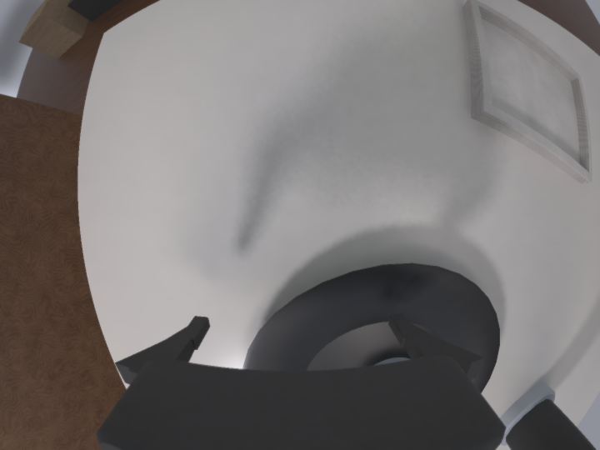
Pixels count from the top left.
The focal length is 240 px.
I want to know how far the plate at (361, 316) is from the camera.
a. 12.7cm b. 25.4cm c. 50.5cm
a
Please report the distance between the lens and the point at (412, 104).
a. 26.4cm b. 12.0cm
b
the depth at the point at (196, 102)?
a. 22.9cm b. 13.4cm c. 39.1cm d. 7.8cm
b
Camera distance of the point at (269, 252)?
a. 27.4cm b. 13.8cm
b
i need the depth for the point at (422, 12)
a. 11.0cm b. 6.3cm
a
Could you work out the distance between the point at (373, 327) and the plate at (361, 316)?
1.5cm
